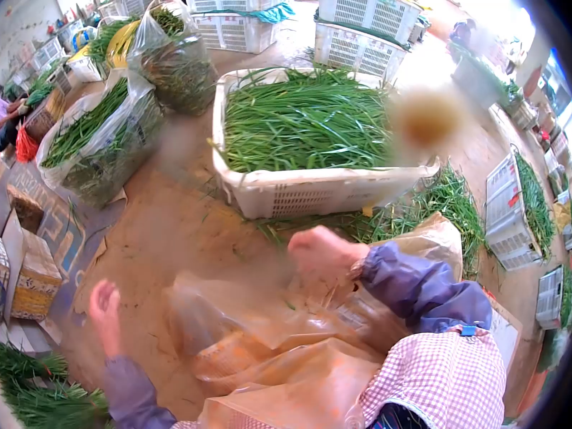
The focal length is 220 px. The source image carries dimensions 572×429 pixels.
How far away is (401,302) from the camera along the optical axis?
306 millimetres

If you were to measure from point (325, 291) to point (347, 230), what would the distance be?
1.123 ft

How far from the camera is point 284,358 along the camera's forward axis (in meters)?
0.30

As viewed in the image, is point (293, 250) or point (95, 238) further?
point (95, 238)

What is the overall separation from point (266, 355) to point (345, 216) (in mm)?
623

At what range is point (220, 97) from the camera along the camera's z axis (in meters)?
0.58

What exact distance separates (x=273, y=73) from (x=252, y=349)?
0.79 m

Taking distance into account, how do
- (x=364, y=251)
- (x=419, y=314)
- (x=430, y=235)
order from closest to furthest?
(x=419, y=314) < (x=364, y=251) < (x=430, y=235)

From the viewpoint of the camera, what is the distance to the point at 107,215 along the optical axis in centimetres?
76.0

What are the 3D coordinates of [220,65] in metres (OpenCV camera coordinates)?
(-0.363, -0.907, 1.054)

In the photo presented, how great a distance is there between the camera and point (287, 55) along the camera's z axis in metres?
1.33

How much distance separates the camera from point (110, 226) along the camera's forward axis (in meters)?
0.73

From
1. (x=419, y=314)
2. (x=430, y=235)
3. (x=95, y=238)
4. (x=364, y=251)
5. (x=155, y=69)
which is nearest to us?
(x=419, y=314)

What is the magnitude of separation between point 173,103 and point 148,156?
0.36m

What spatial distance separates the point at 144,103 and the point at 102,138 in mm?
256

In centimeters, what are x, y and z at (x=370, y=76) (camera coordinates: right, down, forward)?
(35.5, -54.5, 70.7)

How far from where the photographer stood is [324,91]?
62.9 cm

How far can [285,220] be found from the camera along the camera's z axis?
0.81m

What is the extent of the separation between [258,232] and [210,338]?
48.4cm

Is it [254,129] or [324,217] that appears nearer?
[254,129]

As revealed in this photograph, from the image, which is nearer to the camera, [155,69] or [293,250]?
[293,250]

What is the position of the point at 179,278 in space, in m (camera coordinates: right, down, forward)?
(-0.195, 0.120, 0.359)

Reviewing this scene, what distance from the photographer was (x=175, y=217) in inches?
30.46
